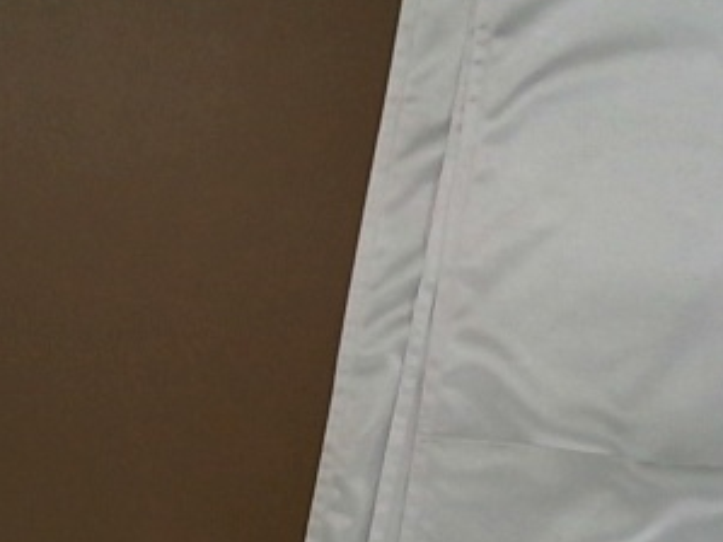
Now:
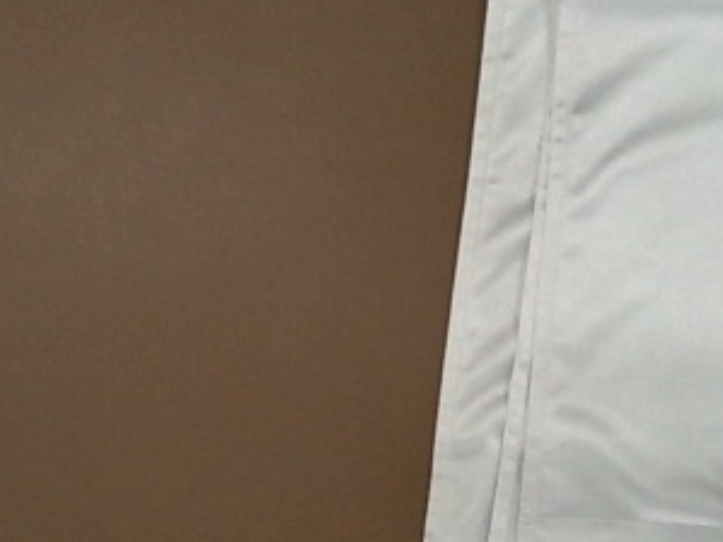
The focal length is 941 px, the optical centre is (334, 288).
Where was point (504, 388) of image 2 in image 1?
[408, 308]
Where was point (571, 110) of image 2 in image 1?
[493, 32]
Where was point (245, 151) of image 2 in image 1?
[163, 54]
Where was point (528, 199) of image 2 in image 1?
[444, 121]
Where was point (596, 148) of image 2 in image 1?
[515, 73]
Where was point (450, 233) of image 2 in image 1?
[365, 150]
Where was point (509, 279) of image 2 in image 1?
[420, 200]
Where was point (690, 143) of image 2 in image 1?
[610, 74]
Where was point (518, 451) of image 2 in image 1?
[419, 371]
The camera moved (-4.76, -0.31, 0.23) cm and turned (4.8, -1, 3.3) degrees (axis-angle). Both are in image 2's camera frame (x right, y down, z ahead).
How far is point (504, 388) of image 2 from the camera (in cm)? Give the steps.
In image 1: (408, 308)
Lens distortion: small
Corrected for the turn = (408, 308) rotated by (-4.8, 1, -3.3) degrees = (428, 382)
Shift in x = 428 - 504 = -76 px
Pixels from centre = 428 - 334 = 94 px
Depth = (focal length · move right - pixels from centre · move ahead) / shift = (941 · (-4.76) - 94 · 0.23) / (-76) = (-4479.16 - 21.62) / (-76) = -4500.78 / (-76) = 59.2 cm
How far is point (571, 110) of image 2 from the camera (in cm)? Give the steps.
In image 1: (493, 32)
Lens distortion: small
Corrected for the turn = (493, 32) rotated by (-4.8, 1, -3.3) degrees = (494, 105)
Shift in x = 494 - 571 = -77 px
Pixels from centre = 494 - 334 = 160 px
Depth = (focal length · move right - pixels from centre · move ahead) / shift = (941 · (-4.76) - 160 · 0.23) / (-77) = (-4479.16 - 36.8) / (-77) = -4515.96 / (-77) = 58.6 cm
